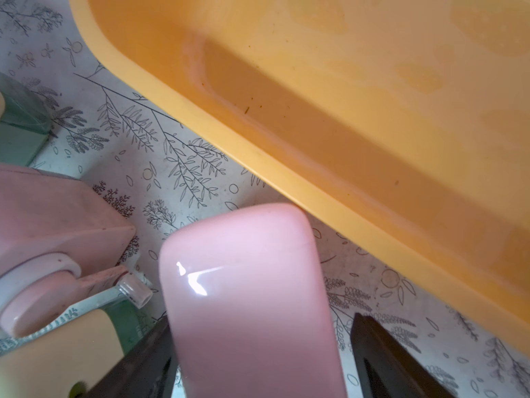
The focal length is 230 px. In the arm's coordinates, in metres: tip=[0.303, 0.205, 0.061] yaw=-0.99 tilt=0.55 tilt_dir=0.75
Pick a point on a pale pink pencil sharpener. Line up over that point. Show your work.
Pale pink pencil sharpener: pixel (242, 279)
Going straight down, the gripper lands at: (265, 332)
Error right in the image ≈ -0.005 m
Error up in the image ≈ 0.026 m
Image right, in the arm's axes = (cos(yaw), sin(yaw)) = (cos(-0.99), sin(-0.99)) = (0.549, -0.836)
Image up, in the arm's axes = (-sin(yaw), cos(yaw)) = (0.836, 0.549)
Move = error right × image right + error up × image up = -0.005 × (0.549, -0.836) + 0.026 × (0.836, 0.549) = (0.019, 0.018) m
New position = tip + move = (0.303, 0.205) + (0.019, 0.018) = (0.322, 0.223) m
Length of the move = √(0.019² + 0.018²) = 0.026 m
Lined up already (within 0.02 m)? 0.026 ≥ 0.02, so no
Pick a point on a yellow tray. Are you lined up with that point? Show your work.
Yellow tray: pixel (412, 114)
Going straight down, the gripper lands at: (265, 332)
Error right in the image ≈ 0.085 m
Error up in the image ≈ 0.104 m
Image right, in the arm's axes = (cos(yaw), sin(yaw)) = (cos(-0.99), sin(-0.99)) = (0.549, -0.836)
Image up, in the arm's axes = (-sin(yaw), cos(yaw)) = (0.836, 0.549)
Move = error right × image right + error up × image up = 0.085 × (0.549, -0.836) + 0.104 × (0.836, 0.549) = (0.134, -0.014) m
New position = tip + move = (0.303, 0.205) + (0.134, -0.014) = (0.437, 0.191) m
Length of the move = √(0.134² + (-0.014)²) = 0.135 m
Lined up (within 0.02 m)? 0.135 ≥ 0.02, so no
